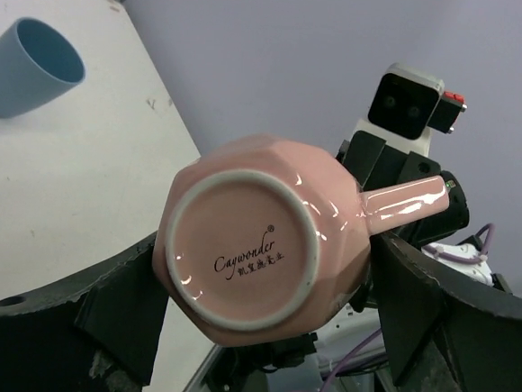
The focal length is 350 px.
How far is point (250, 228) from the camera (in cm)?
10.8
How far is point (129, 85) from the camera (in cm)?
67.6
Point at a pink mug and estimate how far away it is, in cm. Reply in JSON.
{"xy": [269, 223], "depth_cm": 10.7}
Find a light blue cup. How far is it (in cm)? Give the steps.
Pixel: (27, 85)
Edge pixels: (40, 22), (40, 104)
Span in pixels = 104 − 22 = 82 px
True span ≈ 8.9 cm
Distance from the camera = focal length × true span / span in pixels = 350 × 8.9 / 82 = 38.0 cm
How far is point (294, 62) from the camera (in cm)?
79.3
